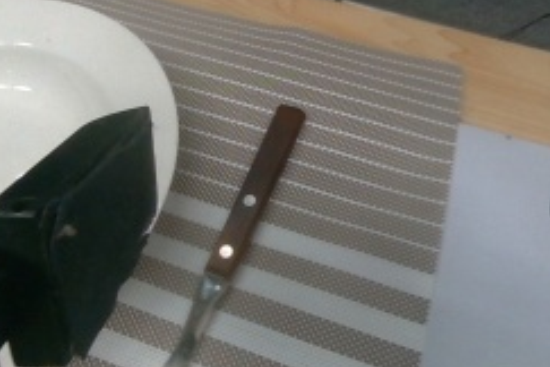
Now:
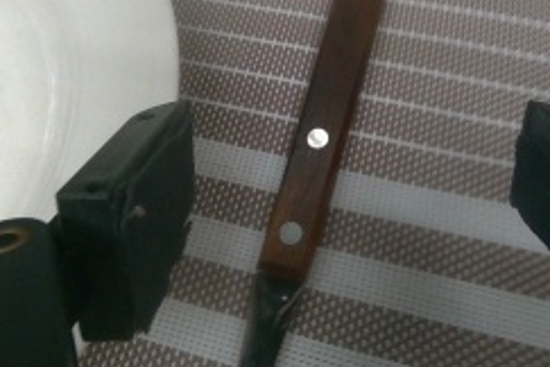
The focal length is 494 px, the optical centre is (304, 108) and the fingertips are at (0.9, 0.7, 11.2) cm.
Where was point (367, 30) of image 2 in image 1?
[290, 140]
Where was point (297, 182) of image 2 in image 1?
[233, 222]
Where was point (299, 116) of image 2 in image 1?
[242, 187]
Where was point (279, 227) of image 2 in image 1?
[219, 247]
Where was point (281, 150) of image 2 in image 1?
[228, 206]
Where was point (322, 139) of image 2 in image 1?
[251, 201]
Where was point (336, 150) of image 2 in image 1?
[259, 208]
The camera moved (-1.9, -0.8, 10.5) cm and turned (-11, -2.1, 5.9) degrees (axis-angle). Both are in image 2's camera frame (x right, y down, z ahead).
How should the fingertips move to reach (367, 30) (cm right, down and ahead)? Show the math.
Match in image 1: (290, 140)
Lens distortion: small
Without the rotation = (290, 140) rotated by (11, 2.1, -5.9) degrees = (307, 45)
Shift in x = 307 - 367 = -60 px
Pixels from centre = 307 - 304 = 3 px
Depth = (focal length * move right - pixels from centre * move ahead) / shift = (494 * (-1.9) - 3 * 10.5) / (-60) = (-938.6 - 31.5) / (-60) = -970.1 / (-60) = 16.2 cm
Right of the camera = (x - centre x) * depth / focal length = (367 - 304) * 16.2 / 494 = 2.1 cm
Down from the camera = (y - centre y) * depth / focal length = (30 - 108) * 16.2 / 494 = -2.6 cm
From the fingertips = (right, down, depth) - fingertips = (2.1, -2.6, 16.2) - (0.9, 0.7, 11.2) = (1.2, -3.3, 5.0) cm
Between the fingers? no
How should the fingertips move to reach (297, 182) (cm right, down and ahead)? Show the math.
Match in image 1: (233, 222)
Lens distortion: small
Without the rotation = (233, 222) rotated by (11, 2.1, -5.9) degrees = (260, 131)
Shift in y = 131 - 182 = -51 px
Pixels from centre = 131 - 108 = 23 px
Depth = (focal length * move down - pixels from centre * move ahead) / shift = (494 * (-0.8) - 23 * 10.5) / (-51) = (-395.2 - 241.5) / (-51) = -636.7 / (-51) = 12.5 cm
Right of the camera = (x - centre x) * depth / focal length = (297 - 304) * 12.5 / 494 = -0.2 cm
Down from the camera = (y - centre y) * depth / focal length = (182 - 108) * 12.5 / 494 = 1.9 cm
From the fingertips = (right, down, depth) - fingertips = (-0.2, 1.9, 12.5) - (0.9, 0.7, 11.2) = (-1.1, 1.2, 1.3) cm
Between the fingers? maybe
